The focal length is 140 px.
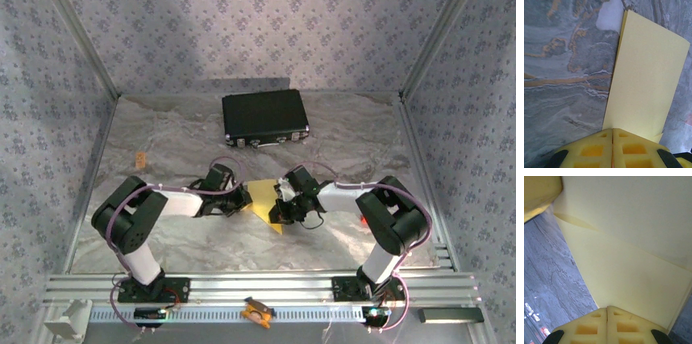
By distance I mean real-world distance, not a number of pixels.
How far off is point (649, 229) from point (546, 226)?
0.093m

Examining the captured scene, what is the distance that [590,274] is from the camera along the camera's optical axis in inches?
3.79

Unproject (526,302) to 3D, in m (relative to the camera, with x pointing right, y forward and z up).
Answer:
(-0.138, 0.236, -0.072)

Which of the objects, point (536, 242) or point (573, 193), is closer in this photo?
point (573, 193)

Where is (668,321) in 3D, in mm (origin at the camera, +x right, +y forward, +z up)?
(29, 67, -29)

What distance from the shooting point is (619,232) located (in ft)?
0.235

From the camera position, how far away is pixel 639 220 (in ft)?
0.207

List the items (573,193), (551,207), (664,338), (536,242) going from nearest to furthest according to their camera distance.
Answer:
1. (664,338)
2. (573,193)
3. (551,207)
4. (536,242)

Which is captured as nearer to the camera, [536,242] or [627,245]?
[627,245]

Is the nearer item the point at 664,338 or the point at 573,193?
the point at 664,338

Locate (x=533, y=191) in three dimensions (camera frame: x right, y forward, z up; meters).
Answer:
(-0.040, 0.076, 0.037)

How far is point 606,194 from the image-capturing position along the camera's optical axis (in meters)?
0.071

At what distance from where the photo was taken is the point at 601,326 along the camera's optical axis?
0.067 m

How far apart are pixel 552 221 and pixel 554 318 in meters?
0.118

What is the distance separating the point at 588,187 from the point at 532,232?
93 mm

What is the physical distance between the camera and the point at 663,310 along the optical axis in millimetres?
67

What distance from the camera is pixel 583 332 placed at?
7.2 cm

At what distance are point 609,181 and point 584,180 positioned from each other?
18 millimetres

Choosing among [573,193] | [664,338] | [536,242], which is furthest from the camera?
[536,242]

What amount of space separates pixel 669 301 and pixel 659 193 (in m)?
0.046

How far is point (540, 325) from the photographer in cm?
22.0

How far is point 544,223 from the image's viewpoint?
0.396 feet
